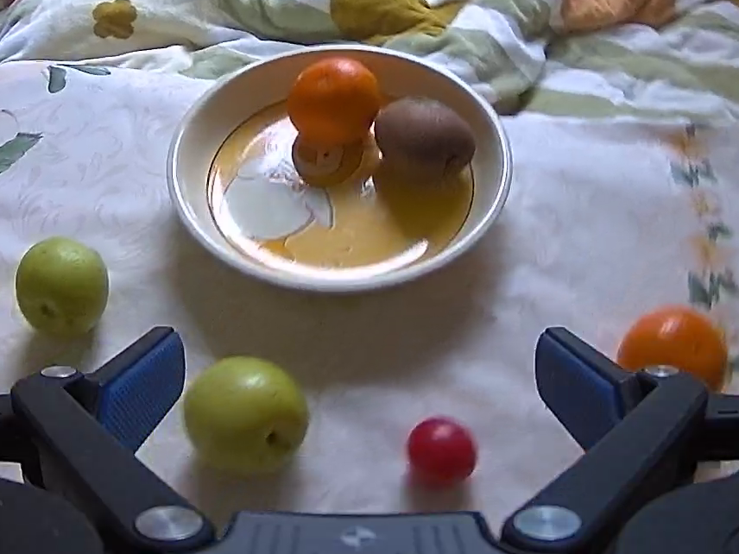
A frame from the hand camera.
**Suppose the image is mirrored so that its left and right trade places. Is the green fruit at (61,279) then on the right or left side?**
right

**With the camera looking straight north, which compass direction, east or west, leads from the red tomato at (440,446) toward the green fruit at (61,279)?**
west

